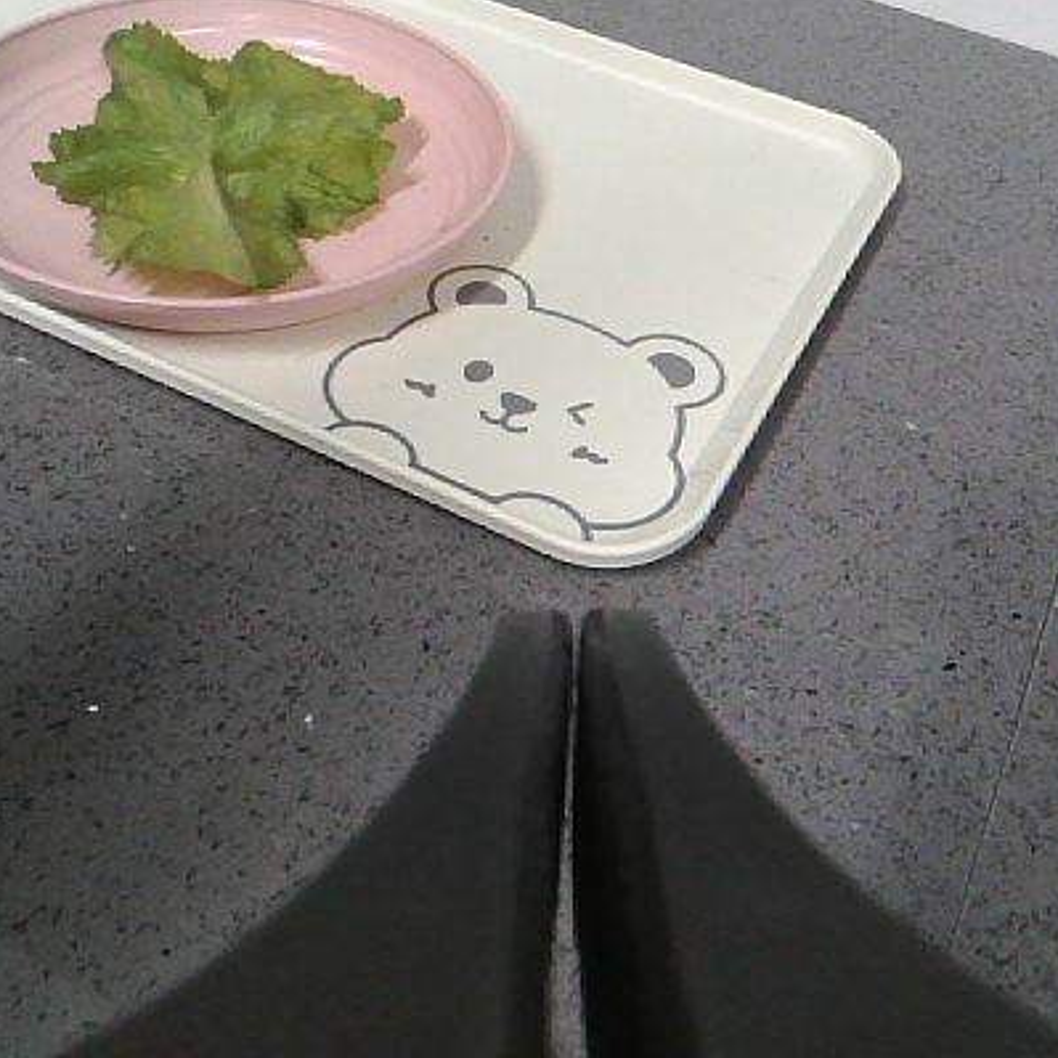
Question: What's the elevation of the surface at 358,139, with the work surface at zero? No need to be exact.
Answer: 0.03 m

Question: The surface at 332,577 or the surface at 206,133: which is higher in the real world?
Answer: the surface at 206,133

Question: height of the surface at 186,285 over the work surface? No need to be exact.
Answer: 0.02 m

